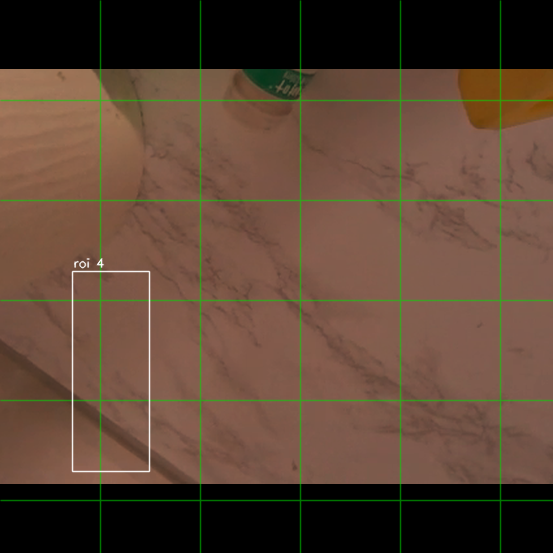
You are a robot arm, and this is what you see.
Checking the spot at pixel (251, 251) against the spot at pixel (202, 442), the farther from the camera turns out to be the spot at pixel (202, 442).
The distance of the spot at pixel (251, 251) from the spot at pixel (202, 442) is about 8 inches.
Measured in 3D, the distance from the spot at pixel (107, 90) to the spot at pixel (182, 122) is 2 inches.
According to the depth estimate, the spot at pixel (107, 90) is 14 inches from the camera.
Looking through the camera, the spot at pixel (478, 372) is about 13 inches away.
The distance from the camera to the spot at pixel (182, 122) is 14 inches.
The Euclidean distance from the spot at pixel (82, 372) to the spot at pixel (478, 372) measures 15 inches.
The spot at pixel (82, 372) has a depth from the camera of 21 inches.
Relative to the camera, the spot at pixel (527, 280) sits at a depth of 12 inches.
